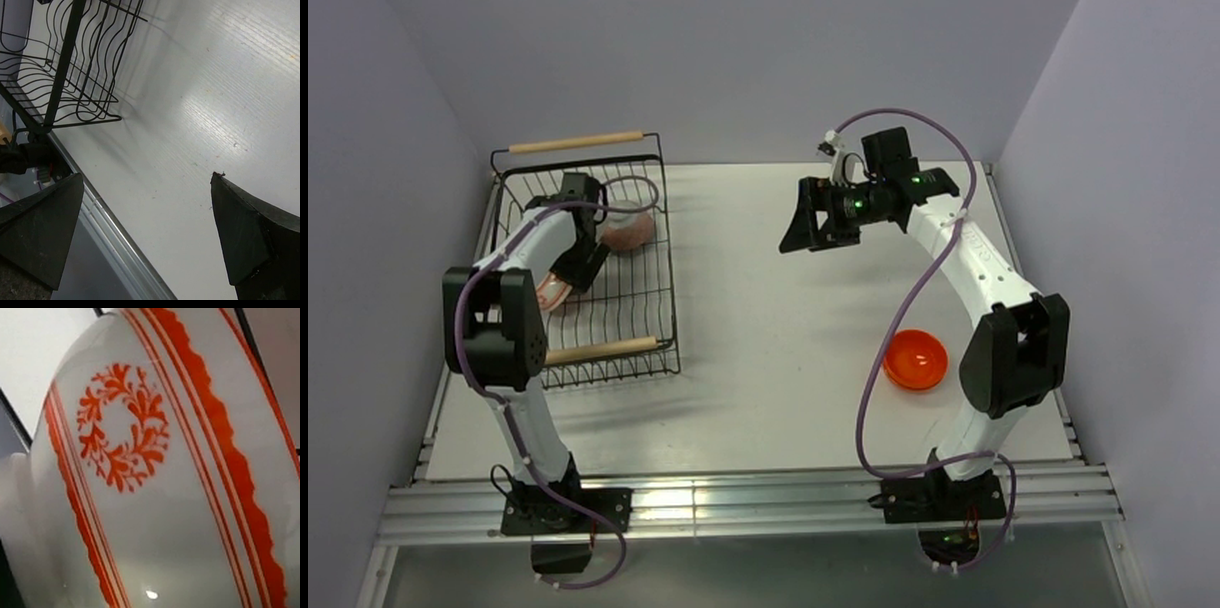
Report the point-to-point distance between the spot at pixel (112,502) and the red-and-white bowl located at (178,516). Measure in mm.
Answer: Around 12 mm, point to point.
How far back is the spot at pixel (50,602) relative to the spot at pixel (184,392), as seen by the camera, in mm?
Answer: About 21 mm further away.
Estimate how far from the lens the red-and-white bowl located at (178,516) is. Measure in mm.
Answer: Looks like 87 mm.
